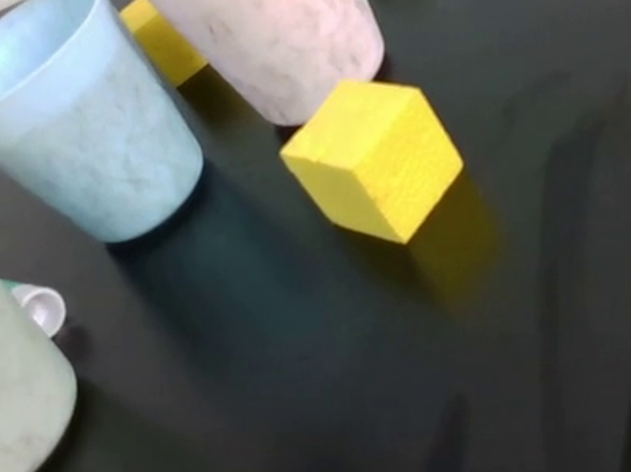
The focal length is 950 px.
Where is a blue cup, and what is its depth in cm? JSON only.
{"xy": [52, 94], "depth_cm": 26.5}
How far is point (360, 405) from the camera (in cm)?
22.3
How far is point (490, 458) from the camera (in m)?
0.20
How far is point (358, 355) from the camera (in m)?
0.23
